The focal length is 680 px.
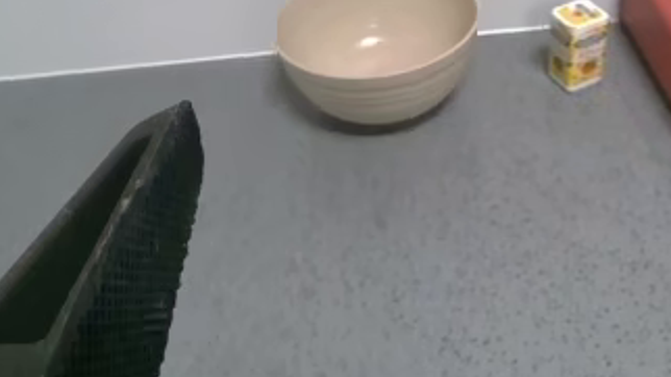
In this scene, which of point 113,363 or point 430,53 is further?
point 430,53

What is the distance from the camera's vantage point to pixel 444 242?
1.806 ft

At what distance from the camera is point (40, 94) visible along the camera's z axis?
795mm

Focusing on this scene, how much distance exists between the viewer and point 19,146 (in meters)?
0.732

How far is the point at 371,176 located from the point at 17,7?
45.3 cm

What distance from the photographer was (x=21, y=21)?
0.778m

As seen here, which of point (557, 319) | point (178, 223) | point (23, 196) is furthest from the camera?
point (23, 196)

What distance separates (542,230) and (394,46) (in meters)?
0.271

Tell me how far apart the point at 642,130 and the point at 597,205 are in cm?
10.9

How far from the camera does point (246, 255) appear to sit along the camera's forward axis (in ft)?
1.891

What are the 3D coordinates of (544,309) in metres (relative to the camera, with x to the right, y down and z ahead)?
(0.155, 0.089, 0.491)

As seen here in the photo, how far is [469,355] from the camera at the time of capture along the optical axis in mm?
477

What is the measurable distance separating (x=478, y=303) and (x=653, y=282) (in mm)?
133

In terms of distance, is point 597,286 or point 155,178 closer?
point 155,178

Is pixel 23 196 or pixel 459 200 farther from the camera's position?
pixel 23 196

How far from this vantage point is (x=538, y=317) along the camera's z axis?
1.600 ft

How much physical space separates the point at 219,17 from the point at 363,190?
290mm

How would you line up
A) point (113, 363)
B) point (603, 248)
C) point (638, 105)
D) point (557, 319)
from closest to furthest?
point (113, 363), point (557, 319), point (603, 248), point (638, 105)

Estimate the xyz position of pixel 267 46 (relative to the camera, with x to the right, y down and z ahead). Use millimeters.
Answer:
(-76, -164, 780)

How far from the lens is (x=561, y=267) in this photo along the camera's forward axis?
513 millimetres

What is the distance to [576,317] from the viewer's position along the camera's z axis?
1.582ft

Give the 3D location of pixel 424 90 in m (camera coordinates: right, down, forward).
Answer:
(0.079, -0.087, 0.588)

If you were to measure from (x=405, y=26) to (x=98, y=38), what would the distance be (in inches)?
13.91
